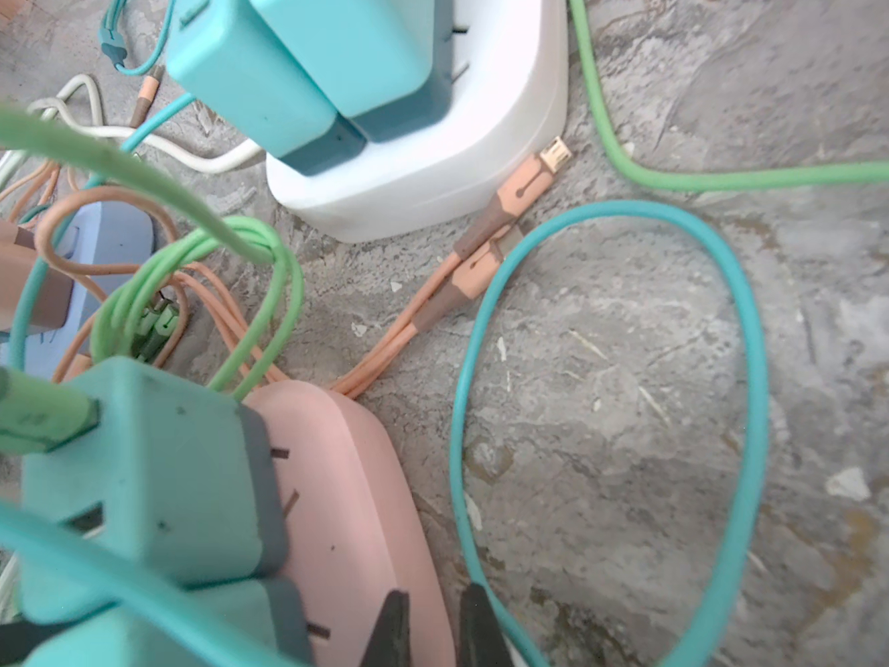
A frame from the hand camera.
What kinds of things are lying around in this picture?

Power strips, plug-in adapters and cables

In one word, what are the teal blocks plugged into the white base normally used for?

Charging

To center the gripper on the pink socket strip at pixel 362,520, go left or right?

Left.

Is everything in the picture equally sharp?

No, the things closest to the camera at the left look blurry, while the middle of the scene is clearer.

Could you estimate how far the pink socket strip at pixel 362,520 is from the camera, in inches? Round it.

4 inches.

